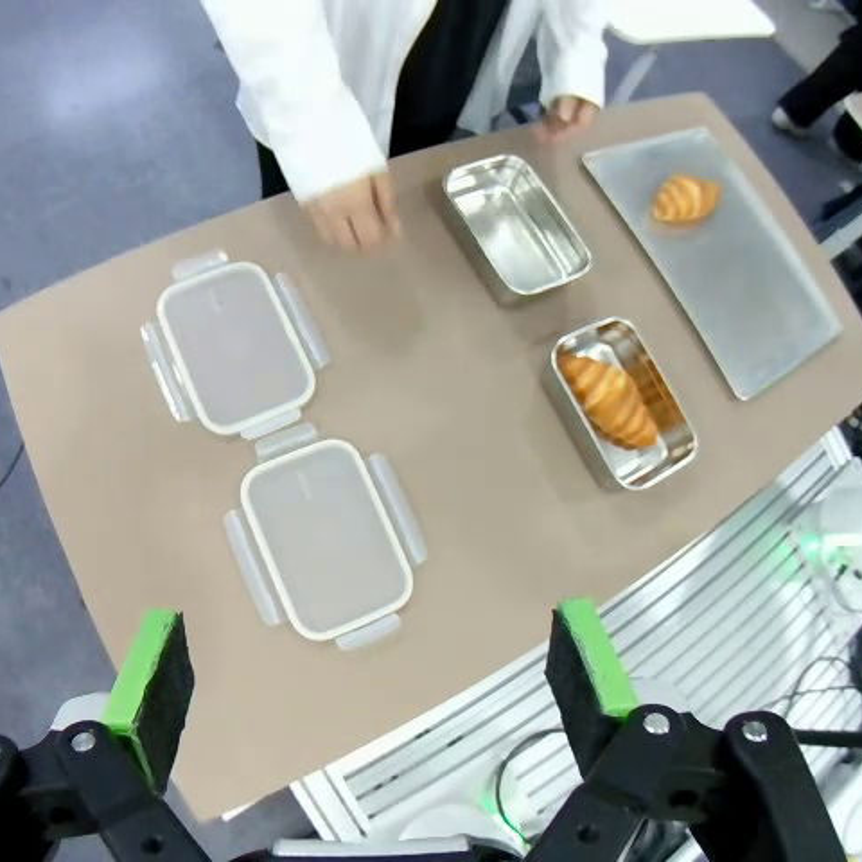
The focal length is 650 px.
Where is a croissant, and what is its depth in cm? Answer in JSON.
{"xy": [607, 394], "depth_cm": 69.1}
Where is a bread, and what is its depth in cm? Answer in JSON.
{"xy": [686, 198], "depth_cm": 80.4}
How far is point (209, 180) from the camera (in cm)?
175.8
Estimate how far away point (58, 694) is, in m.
1.328
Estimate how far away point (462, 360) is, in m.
0.725
